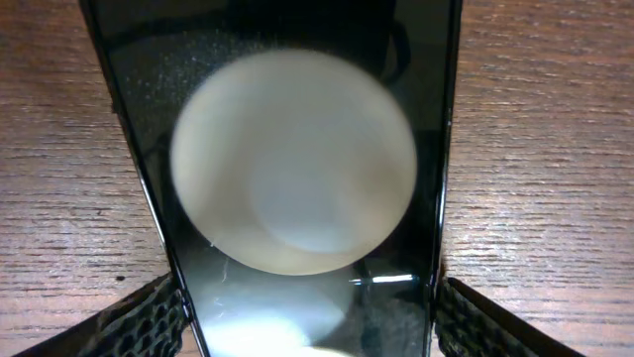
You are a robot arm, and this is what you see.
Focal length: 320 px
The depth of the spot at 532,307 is 0.104 meters.
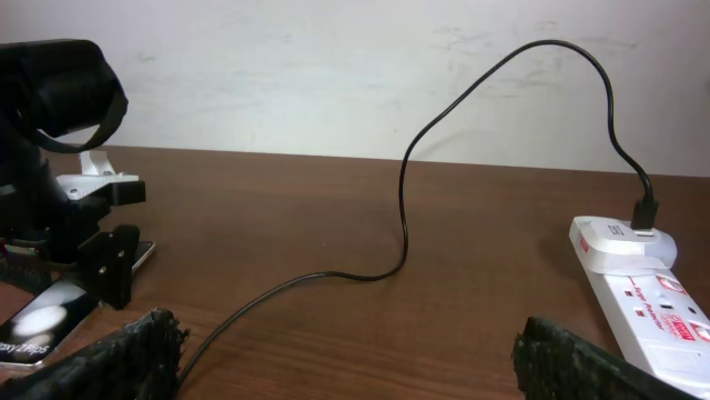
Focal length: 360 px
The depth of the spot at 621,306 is 0.285 meters.
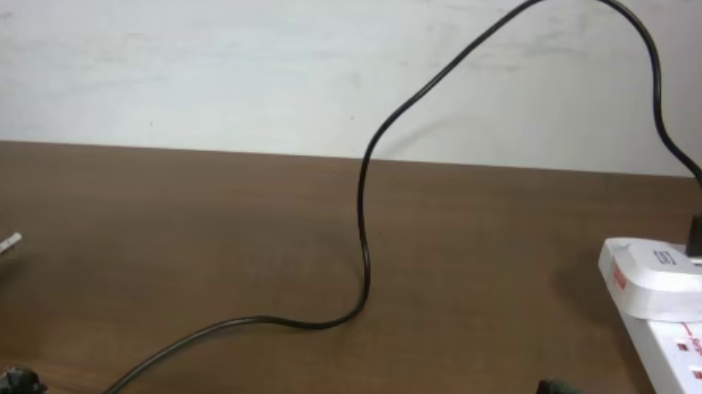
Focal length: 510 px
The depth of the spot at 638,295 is 0.335 meters.
